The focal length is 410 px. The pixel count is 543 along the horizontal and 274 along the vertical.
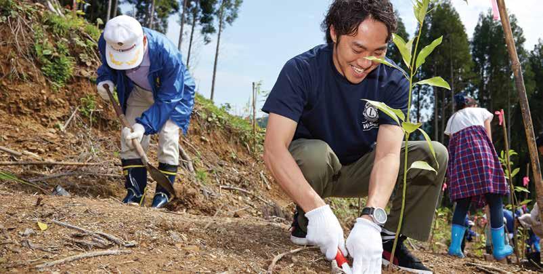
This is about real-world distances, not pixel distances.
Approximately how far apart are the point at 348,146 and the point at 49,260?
4.40 feet

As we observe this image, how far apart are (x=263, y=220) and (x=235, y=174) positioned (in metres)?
1.84

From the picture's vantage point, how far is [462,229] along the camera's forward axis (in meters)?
3.25

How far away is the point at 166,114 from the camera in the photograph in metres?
3.03

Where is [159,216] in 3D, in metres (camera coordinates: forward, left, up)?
(2.14, 0.58, -0.41)

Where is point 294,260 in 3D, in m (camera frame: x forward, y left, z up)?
(1.70, -0.09, -0.50)

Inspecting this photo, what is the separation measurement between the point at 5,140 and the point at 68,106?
27.2 inches

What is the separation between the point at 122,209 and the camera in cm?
219

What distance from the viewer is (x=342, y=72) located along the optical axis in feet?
6.19

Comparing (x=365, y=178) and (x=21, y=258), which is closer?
(x=21, y=258)

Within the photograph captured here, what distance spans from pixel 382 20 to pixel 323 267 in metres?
1.03

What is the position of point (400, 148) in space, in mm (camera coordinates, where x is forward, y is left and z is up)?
(1872, -583, -54)

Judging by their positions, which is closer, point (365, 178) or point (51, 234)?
point (51, 234)

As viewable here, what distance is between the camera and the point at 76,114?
13.6ft

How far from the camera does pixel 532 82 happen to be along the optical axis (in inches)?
888

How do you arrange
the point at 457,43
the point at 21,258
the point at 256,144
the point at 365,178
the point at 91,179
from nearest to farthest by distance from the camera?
the point at 21,258 → the point at 365,178 → the point at 91,179 → the point at 256,144 → the point at 457,43

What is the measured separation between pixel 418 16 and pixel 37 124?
373cm

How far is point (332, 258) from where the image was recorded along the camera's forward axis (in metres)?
1.56

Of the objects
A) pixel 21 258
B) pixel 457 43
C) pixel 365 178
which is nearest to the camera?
pixel 21 258

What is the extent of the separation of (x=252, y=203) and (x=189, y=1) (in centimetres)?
2110

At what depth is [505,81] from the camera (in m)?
23.6

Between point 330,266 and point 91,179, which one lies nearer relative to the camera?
point 330,266

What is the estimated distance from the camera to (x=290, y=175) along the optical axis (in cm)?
164
